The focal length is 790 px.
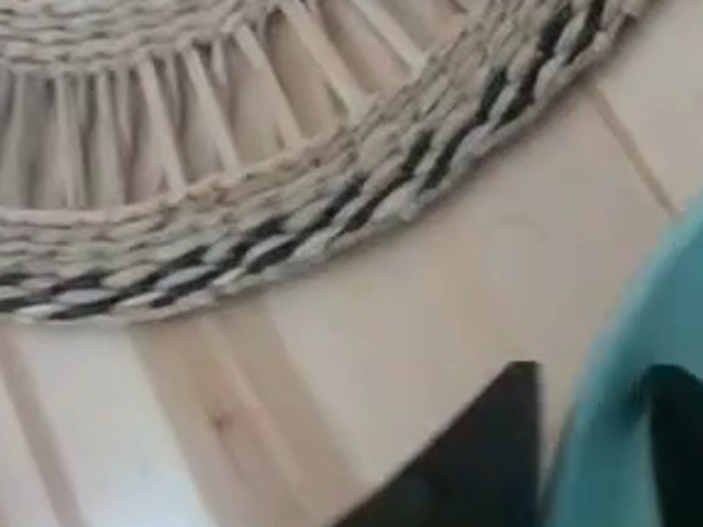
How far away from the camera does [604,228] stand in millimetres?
154

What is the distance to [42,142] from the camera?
22.8 cm

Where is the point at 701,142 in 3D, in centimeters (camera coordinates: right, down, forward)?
(6.8, -2.4, 14.6)

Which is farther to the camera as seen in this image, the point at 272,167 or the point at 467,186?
the point at 272,167

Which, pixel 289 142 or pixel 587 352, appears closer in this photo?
pixel 587 352

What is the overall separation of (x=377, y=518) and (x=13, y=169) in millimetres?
194

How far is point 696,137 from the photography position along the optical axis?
0.15m

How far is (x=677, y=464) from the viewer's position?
84 millimetres

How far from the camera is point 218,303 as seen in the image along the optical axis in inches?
7.78

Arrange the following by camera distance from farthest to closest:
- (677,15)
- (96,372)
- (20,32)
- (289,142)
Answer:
(20,32) → (96,372) → (289,142) → (677,15)

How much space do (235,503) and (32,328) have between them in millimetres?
75

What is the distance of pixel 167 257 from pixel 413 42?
7.9cm

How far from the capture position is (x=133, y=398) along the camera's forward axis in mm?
209

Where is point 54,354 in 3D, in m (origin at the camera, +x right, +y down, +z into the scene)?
(-0.073, 0.023, 0.221)

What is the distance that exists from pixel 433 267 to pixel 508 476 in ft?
0.34

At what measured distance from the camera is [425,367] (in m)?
0.17

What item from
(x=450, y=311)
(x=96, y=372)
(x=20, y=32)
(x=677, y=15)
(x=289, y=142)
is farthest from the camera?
(x=20, y=32)

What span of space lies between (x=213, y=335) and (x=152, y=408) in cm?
2.5

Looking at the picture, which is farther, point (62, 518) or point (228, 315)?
point (62, 518)

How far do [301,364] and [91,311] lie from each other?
59 mm

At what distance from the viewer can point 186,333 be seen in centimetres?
20.2

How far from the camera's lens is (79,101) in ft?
0.73

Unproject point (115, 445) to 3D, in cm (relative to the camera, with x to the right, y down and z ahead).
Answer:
(-5.6, 4.5, 21.0)
